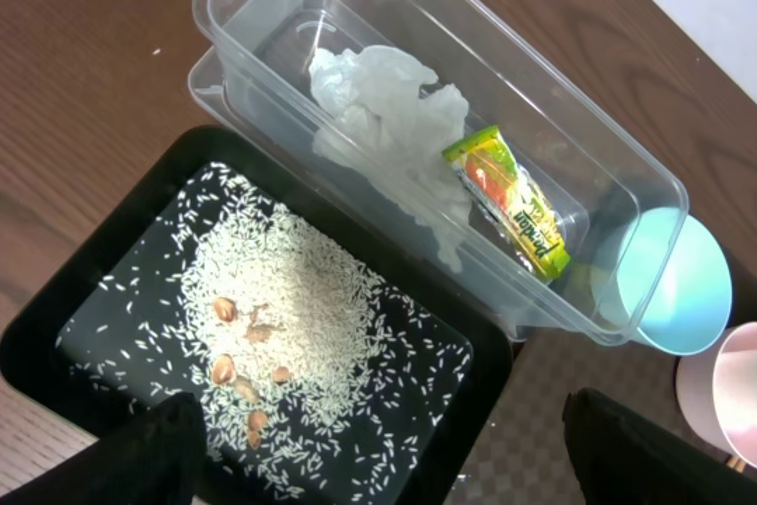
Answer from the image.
To reach the snack wrapper at column 508, row 194, the hand has to go right.
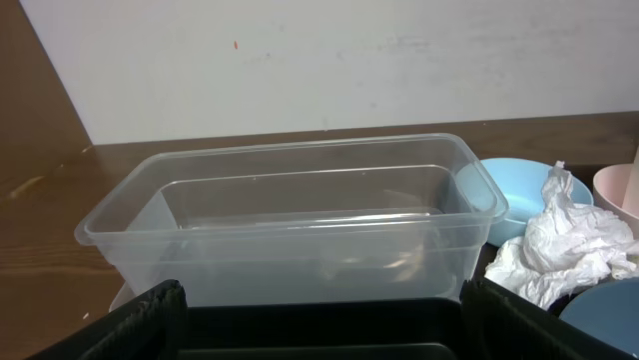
To reach the pink bowl at column 613, row 175, the hand has to go right.
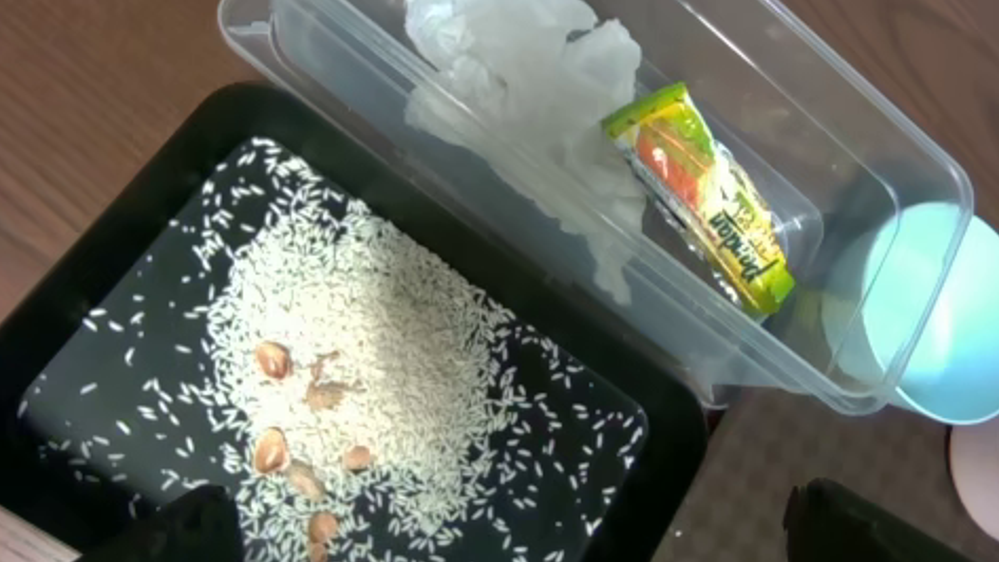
To reach the light blue bowl at column 966, row 370, the hand has to go right.
